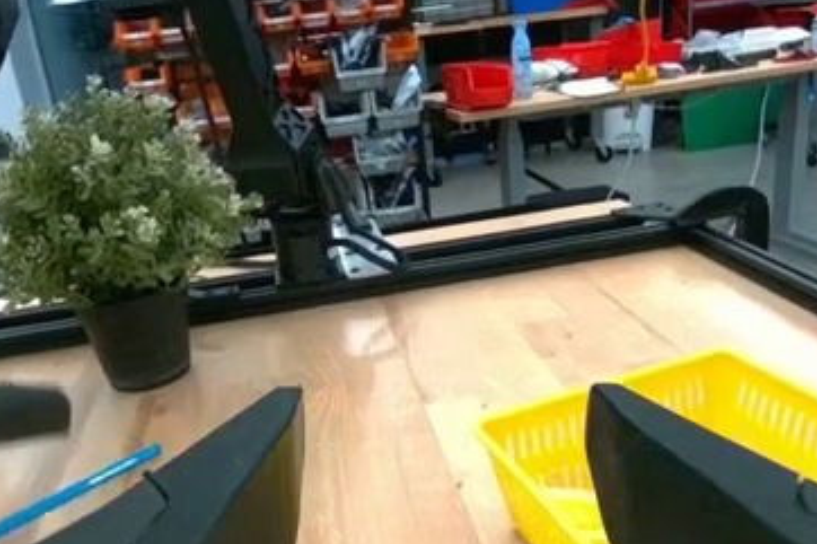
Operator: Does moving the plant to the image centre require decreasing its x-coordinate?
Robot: No
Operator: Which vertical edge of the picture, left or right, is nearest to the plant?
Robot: Left
